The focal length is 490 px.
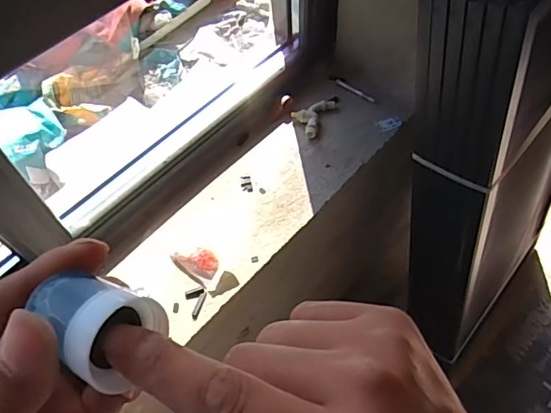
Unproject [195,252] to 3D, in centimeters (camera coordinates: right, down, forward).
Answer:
(-12.6, 7.3, 78.2)

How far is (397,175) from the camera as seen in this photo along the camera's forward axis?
1238 millimetres

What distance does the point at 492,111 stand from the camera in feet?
2.066

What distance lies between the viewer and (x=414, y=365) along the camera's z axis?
17.5 cm

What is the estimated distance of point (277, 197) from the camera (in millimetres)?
859

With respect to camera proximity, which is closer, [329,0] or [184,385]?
[184,385]

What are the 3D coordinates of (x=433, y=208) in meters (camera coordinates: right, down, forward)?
(0.285, 0.003, 0.885)

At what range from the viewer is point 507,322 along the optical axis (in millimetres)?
1439

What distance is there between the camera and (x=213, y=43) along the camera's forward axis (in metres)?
2.026

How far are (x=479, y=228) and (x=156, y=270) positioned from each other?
21.02 inches

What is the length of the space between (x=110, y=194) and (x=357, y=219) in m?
0.735

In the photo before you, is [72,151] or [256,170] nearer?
[256,170]

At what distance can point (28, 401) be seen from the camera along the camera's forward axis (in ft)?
0.530

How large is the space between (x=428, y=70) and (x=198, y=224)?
43.4 centimetres

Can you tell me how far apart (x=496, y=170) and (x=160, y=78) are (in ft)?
4.976

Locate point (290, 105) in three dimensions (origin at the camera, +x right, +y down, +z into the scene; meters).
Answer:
(0.029, -0.192, 0.937)

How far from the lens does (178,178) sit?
0.856 metres

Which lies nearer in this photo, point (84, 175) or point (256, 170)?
point (256, 170)

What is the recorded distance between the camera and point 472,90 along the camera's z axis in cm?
62.9

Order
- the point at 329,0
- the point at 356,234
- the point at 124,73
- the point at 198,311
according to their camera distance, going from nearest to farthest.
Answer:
the point at 198,311, the point at 329,0, the point at 356,234, the point at 124,73

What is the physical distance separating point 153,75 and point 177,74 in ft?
0.300

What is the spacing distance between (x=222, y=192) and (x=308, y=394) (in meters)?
0.720

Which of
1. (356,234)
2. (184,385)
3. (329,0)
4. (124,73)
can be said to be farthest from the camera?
(124,73)
